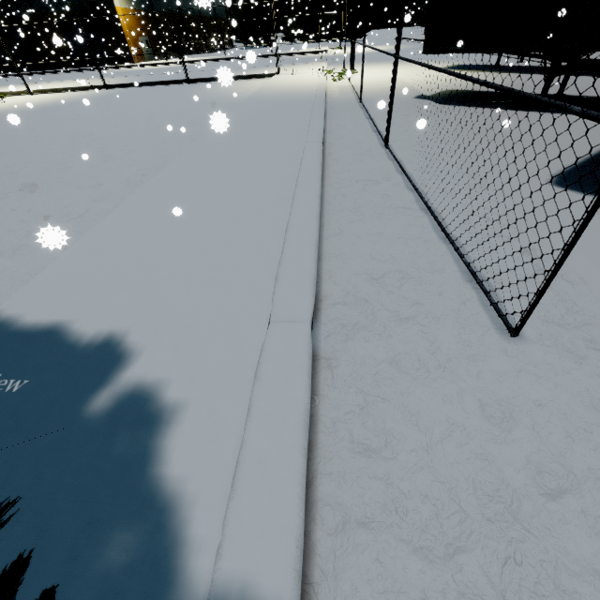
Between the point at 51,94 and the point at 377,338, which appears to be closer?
the point at 377,338

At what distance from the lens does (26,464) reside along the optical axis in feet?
5.46

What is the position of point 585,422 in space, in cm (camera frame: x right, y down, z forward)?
(170, 73, 178)

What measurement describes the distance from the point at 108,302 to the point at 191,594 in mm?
2247

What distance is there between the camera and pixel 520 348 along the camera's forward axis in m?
2.20

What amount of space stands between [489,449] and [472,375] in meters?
0.50

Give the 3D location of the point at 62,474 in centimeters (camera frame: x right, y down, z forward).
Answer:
(-128, 94, 161)

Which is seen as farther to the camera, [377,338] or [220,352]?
[377,338]

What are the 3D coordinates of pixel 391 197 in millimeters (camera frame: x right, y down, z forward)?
(1303, -1464, 4277)

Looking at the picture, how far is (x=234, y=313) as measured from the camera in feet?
8.08

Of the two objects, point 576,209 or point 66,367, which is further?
point 576,209

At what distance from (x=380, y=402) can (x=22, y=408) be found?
232 cm

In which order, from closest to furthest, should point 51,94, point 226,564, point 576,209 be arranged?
1. point 226,564
2. point 576,209
3. point 51,94

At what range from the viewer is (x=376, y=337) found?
7.82 ft

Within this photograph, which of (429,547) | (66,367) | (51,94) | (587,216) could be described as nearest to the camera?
(429,547)

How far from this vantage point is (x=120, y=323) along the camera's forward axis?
2459 millimetres

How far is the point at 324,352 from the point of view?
2.30 metres

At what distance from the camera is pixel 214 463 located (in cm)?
160

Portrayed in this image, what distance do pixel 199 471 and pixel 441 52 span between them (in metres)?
11.7

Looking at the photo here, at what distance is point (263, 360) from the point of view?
2062mm

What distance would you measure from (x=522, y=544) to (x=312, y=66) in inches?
940

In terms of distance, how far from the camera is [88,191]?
5.21 metres

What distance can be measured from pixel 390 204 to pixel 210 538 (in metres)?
3.98
